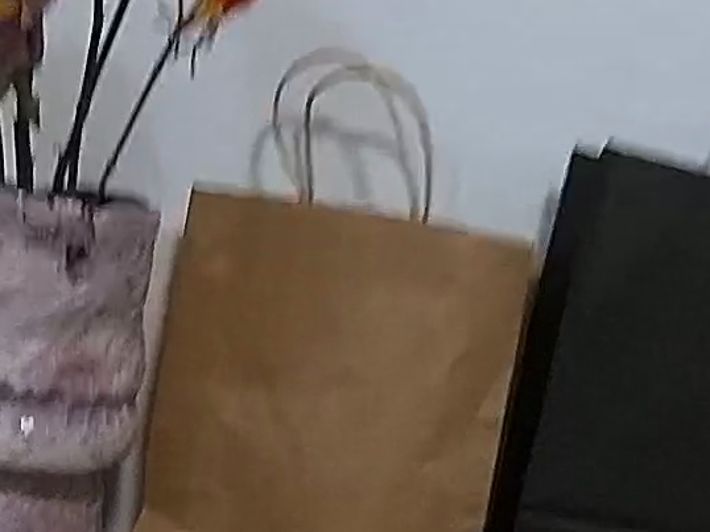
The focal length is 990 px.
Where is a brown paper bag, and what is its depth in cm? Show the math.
Location: (333, 371)
Endpoints: (165, 324), (505, 393)
Size in the image = √((505 - 165)² + (393 - 324)²) = 347 px
True size ≈ 20.4 cm
Distance from the camera = focal length × true size / size in the image = 990 × 20.4 / 347 = 58.2 cm
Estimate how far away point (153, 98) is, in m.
0.577
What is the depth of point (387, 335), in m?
0.551
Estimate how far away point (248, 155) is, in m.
0.587
